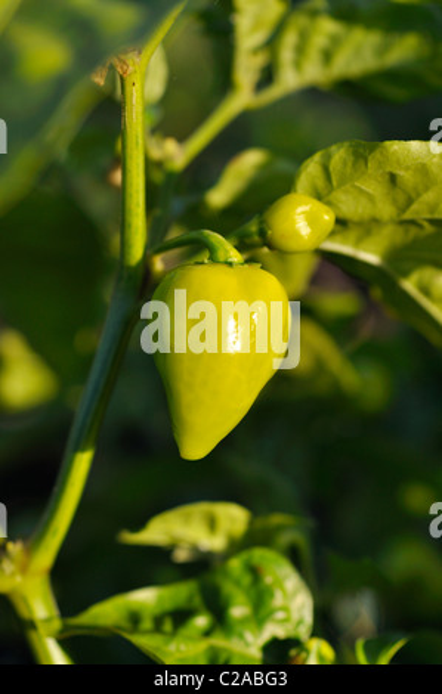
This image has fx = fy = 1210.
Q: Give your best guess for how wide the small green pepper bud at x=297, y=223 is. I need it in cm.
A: I'd put it at 2 cm.
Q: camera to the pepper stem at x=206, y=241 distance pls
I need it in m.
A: The depth is 0.35 m.
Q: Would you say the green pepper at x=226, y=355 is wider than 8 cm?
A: No
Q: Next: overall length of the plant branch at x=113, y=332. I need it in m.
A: About 0.16 m, I think.
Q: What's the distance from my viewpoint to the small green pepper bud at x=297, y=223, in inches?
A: It's about 14 in away.
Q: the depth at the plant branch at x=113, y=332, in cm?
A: Somewhere near 37 cm.
